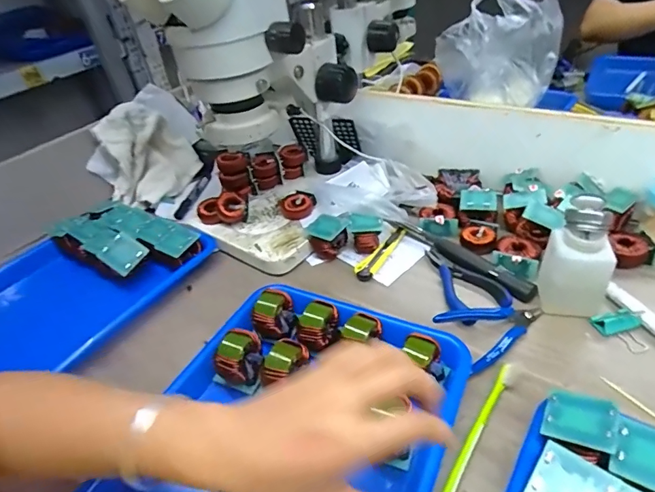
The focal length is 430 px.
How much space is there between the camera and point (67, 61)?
4.013 ft

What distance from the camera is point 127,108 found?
0.711 m

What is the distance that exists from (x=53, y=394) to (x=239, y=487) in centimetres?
14.9

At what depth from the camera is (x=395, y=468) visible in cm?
35.1

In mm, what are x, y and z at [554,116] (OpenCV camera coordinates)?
(292, -167, 556)

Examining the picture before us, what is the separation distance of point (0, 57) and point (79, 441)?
146.3cm

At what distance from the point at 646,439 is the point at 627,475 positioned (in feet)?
0.102

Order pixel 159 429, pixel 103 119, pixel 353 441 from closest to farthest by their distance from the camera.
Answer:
pixel 353 441
pixel 159 429
pixel 103 119

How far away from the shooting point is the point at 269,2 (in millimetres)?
440

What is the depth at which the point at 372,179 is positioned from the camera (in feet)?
2.077

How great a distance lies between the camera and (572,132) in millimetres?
554

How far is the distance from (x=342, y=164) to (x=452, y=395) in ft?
1.478

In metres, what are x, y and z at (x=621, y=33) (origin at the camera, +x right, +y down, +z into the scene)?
(0.719, -0.519, 1.056)

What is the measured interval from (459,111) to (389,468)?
49.3 cm

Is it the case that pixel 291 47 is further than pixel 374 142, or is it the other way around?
pixel 374 142

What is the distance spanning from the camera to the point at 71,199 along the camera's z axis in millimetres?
747

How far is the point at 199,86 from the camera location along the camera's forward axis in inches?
18.65

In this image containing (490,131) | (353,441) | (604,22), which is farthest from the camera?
(604,22)

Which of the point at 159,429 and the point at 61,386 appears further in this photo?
the point at 61,386

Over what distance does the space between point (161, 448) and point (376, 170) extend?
486 millimetres

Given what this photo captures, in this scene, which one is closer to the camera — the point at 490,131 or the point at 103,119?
the point at 490,131

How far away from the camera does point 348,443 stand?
0.231 m

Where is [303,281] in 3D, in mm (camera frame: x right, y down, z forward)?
(-31, 47, 566)
